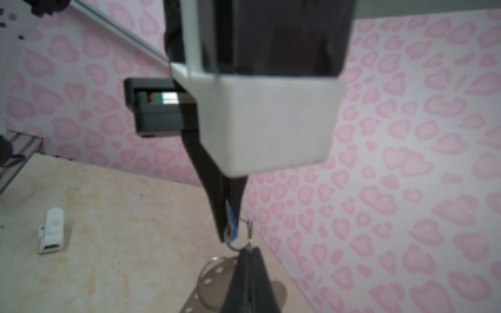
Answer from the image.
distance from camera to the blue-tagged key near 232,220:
11.8 cm.
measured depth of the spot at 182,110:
9.8 cm.
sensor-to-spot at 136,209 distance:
50.5 cm.
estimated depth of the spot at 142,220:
48.1 cm.
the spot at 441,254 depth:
41.8 cm.
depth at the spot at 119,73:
58.4 cm.
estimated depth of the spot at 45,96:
51.4 cm.
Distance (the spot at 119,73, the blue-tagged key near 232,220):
69.6 cm.
